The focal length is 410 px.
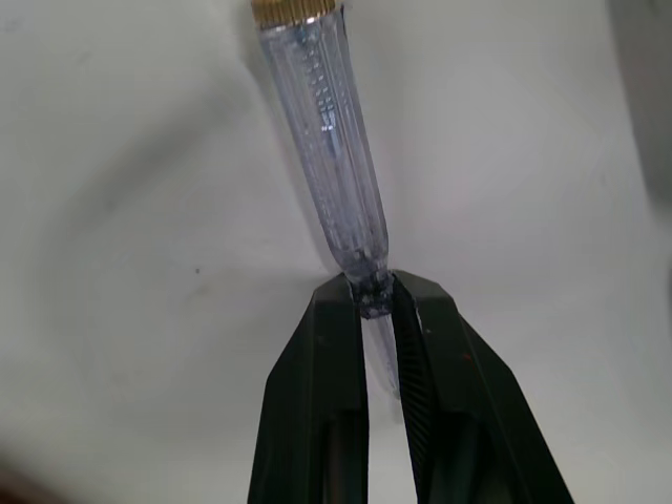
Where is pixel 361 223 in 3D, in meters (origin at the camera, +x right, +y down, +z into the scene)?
(0.005, -0.006, 0.089)

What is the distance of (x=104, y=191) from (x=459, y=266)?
8.3 centimetres

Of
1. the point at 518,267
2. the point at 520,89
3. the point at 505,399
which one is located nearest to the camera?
the point at 505,399

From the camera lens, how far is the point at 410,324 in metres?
0.08

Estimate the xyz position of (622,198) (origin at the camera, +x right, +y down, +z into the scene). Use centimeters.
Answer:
(6.8, -1.3, 9.8)

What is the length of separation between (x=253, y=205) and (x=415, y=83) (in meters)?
0.04

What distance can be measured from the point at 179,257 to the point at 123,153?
25mm

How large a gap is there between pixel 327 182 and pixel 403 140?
0.02m

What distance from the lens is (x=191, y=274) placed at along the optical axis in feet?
0.32

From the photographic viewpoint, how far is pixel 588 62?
8.1 cm

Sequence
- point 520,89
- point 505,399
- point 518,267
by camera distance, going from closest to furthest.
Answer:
point 505,399 < point 520,89 < point 518,267

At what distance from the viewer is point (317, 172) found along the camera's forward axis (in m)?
0.08

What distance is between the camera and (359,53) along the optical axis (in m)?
0.07

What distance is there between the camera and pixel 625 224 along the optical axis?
101 mm

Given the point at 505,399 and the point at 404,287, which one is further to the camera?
the point at 404,287

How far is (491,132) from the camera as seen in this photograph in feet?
0.28

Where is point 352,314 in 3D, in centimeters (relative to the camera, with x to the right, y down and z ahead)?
(0.3, 1.1, 7.5)

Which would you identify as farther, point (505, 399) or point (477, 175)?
point (477, 175)

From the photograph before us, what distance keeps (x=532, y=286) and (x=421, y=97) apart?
0.195 ft

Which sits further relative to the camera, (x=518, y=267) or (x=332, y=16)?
(x=518, y=267)

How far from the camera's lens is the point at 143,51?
74 mm

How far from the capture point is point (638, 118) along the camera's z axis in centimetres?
8.8
